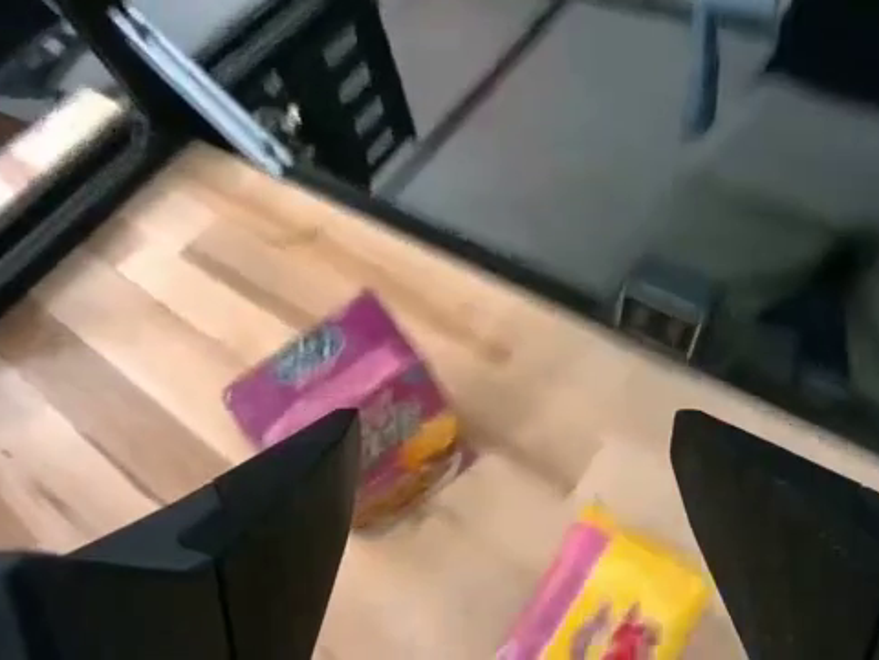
Must the end effector translate rightward to align with the yellow cereal box at column 614, row 596?
Answer: Yes
how far from the magenta box at column 367, row 356 are the gripper tips right now
Answer: The gap from the gripper tips to the magenta box at column 367, row 356 is around 0.124m.
Forward distance along the tool axis, fingertips to the yellow cereal box at column 614, row 596?
Answer: Moving straight along its axis, the tool tip reaches the level of the yellow cereal box at column 614, row 596 after 0.038m.
